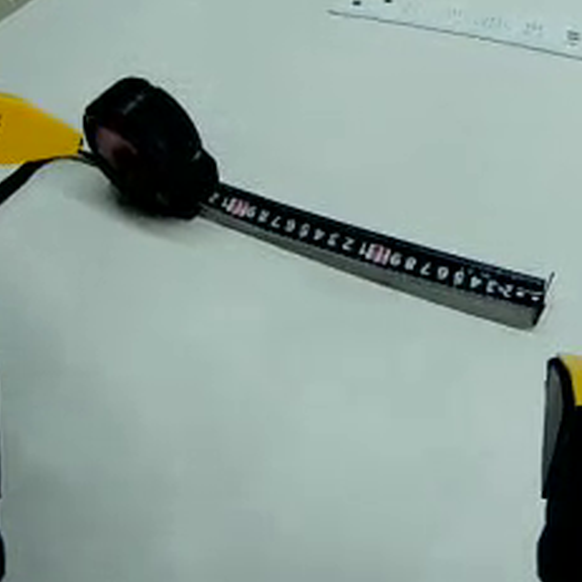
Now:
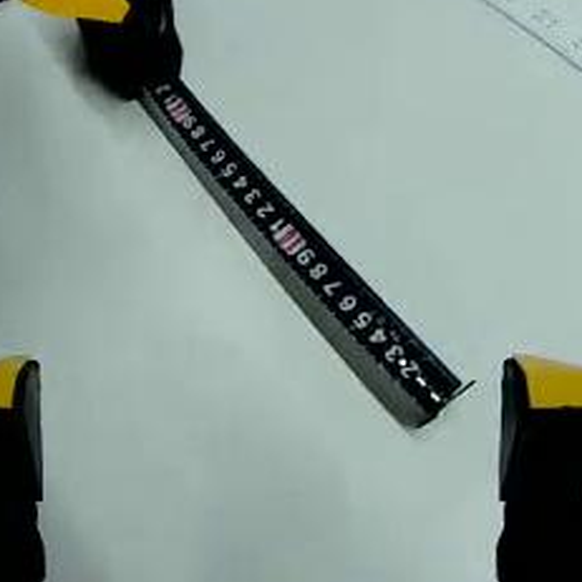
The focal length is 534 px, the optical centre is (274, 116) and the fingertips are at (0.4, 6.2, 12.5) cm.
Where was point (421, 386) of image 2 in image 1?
[520, 295]
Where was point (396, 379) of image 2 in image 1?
[502, 299]
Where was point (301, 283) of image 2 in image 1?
[405, 276]
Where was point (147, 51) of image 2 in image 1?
[192, 173]
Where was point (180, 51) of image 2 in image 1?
[213, 163]
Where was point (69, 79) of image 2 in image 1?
[126, 224]
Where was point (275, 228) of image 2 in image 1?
[363, 251]
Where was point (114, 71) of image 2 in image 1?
[166, 201]
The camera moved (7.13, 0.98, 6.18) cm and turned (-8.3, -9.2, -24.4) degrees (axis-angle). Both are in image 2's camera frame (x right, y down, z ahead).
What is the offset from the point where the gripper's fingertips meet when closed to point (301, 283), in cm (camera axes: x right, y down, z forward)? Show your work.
Same point in image 1: (405, 276)
Lens distortion: small
Without the rotation = (405, 276) rotated by (8.3, 9.2, 24.4) degrees = (427, 259)
Shift in x = 427 - 301 = 126 px
Pixels from centre = 427 - 274 = 153 px
Depth = (focal length × move right - pixels from centre × move ahead) / shift = (534 × 7.13 - 153 × 6.18) / 126 = (3807.42 - 945.54) / 126 = 2861.88 / 126 = 22.7 cm
Right of the camera ≈ 1.2 cm
Down from the camera ≈ 7.4 cm
From the fingertips = (right, down, depth) - fingertips = (1.2, 7.4, 22.7) - (0.4, 6.2, 12.5) = (0.8, 1.2, 10.2) cm
Would the fingertips close on that exact spot? no
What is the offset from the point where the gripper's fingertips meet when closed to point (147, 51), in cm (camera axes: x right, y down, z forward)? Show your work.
Same point in image 1: (192, 173)
Lens distortion: small
Without the rotation = (192, 173) rotated by (8.3, 9.2, 24.4) degrees = (276, 77)
Shift in x = 276 - 147 = 129 px
Pixels from centre = 276 - 274 = 2 px
Depth = (focal length × move right - pixels from centre × move ahead) / shift = (534 × 7.13 - 2 × 6.18) / 129 = (3807.42 - 12.36) / 129 = 3795.06 / 129 = 29.4 cm
Right of the camera ≈ -7.2 cm
Down from the camera ≈ -3.6 cm
From the fingertips = (right, down, depth) - fingertips = (-7.2, -3.6, 29.4) - (0.4, 6.2, 12.5) = (-7.6, -9.8, 16.9) cm
Would the fingertips close on that exact spot? no
